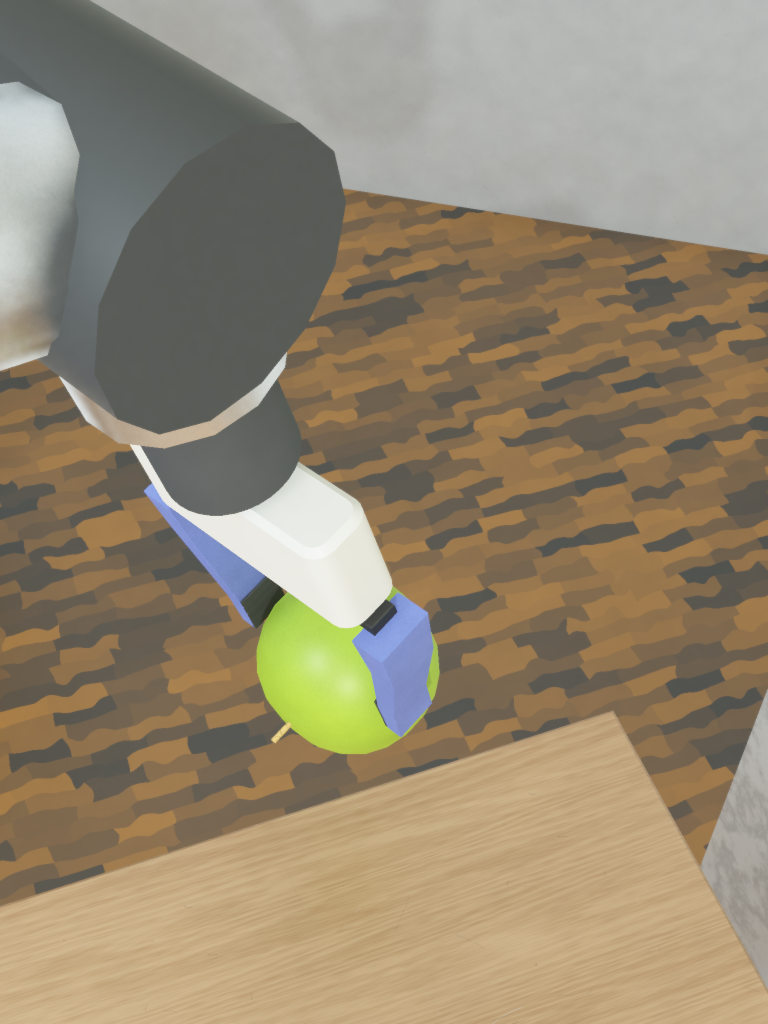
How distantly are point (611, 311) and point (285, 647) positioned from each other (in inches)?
69.83

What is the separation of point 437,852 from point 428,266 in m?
1.748

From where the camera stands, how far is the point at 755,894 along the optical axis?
1.435 meters

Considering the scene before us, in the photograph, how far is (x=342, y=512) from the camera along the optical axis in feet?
1.721

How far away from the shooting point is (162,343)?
419 millimetres

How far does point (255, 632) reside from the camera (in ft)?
6.361

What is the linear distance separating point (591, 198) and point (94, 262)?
2.113 meters

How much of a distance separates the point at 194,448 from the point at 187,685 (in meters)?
1.415

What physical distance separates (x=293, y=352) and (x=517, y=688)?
650mm

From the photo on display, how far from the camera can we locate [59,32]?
0.421 metres

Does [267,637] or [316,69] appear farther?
[316,69]

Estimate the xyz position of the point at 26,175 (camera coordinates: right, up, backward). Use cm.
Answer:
(-8.8, 8.3, -38.1)

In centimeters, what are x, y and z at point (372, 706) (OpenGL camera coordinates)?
(-0.5, -8.0, -63.6)

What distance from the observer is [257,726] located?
1850 millimetres

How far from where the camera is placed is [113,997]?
2.233 ft

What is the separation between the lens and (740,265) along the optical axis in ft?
7.913

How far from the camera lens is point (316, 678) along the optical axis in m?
0.634

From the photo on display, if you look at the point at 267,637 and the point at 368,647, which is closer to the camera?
the point at 368,647

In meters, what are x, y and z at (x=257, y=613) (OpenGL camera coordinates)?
(-0.055, -0.044, -0.675)

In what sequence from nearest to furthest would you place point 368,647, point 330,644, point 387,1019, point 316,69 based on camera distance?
point 368,647, point 330,644, point 387,1019, point 316,69

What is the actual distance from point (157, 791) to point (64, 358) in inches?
56.49

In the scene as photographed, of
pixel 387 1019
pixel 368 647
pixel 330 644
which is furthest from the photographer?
pixel 387 1019

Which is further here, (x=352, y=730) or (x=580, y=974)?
(x=580, y=974)
